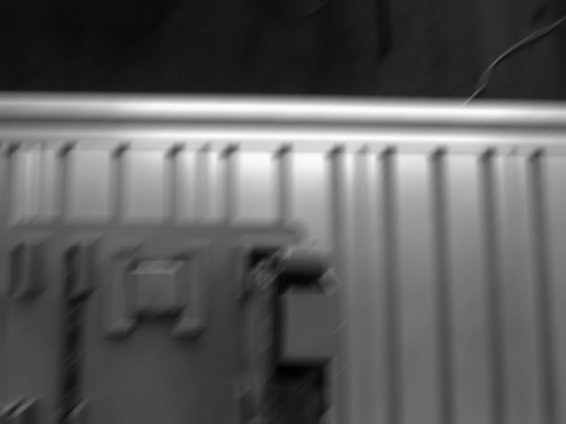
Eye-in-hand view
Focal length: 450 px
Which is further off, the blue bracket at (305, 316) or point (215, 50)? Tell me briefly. Point (215, 50) is the farther one.
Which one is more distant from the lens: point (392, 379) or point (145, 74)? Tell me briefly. Point (145, 74), by depth.
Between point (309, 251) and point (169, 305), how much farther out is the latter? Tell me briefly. Roughly 0.124 metres.
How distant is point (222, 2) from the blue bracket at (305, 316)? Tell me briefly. It comes to 1.177 metres.
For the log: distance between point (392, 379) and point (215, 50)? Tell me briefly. That's roughly 1.022 metres.
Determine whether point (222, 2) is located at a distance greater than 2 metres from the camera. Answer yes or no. No
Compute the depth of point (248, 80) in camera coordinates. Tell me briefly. Estimated at 1.154 metres.
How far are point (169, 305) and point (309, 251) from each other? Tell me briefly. It's about 0.158 metres.
